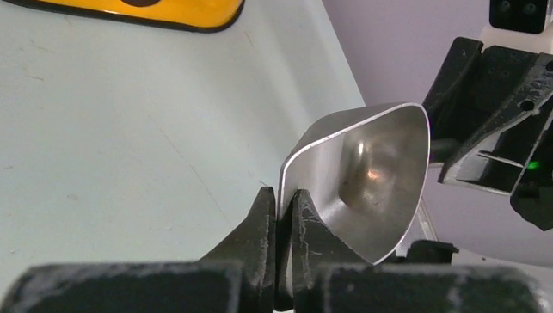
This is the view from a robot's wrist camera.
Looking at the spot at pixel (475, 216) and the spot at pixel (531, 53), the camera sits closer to the spot at pixel (531, 53).
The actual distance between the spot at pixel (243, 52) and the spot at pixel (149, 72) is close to 15.5 cm.
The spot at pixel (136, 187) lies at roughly 37.1 cm from the camera.
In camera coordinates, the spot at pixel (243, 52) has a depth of 51.6 cm.
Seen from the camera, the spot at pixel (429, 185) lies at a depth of 84.3 cm.
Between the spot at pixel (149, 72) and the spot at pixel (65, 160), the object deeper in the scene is the spot at pixel (149, 72).
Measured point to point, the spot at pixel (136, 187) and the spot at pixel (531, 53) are 35.7 cm apart.
